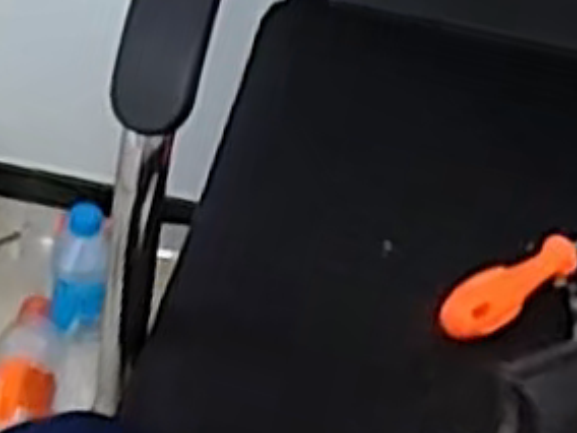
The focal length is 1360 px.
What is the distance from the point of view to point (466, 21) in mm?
1047

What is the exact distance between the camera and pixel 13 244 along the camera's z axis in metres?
1.386

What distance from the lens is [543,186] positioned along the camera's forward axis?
0.911m

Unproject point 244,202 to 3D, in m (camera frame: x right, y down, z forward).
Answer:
(-0.029, -0.009, 0.882)

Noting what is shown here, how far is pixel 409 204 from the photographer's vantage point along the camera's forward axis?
0.896m

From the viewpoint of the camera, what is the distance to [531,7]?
1039 mm

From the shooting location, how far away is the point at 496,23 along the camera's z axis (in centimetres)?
104.8

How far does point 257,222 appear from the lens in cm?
87.0

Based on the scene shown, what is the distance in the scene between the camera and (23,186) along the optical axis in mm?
1376

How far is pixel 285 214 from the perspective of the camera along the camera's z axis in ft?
2.879
